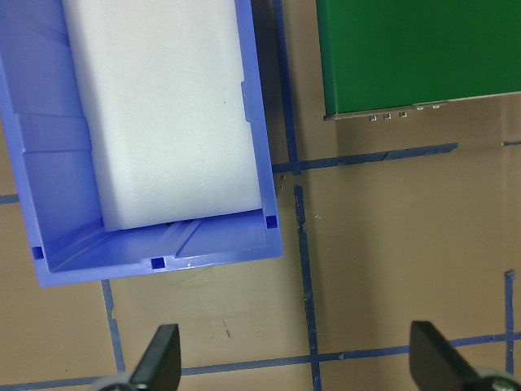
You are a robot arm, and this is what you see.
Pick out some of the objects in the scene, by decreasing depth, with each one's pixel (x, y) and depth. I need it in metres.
- white foam sheet: [159, 81]; 0.382 m
- green box: [377, 55]; 0.340 m
- blue plastic bin: [45, 126]; 0.324 m

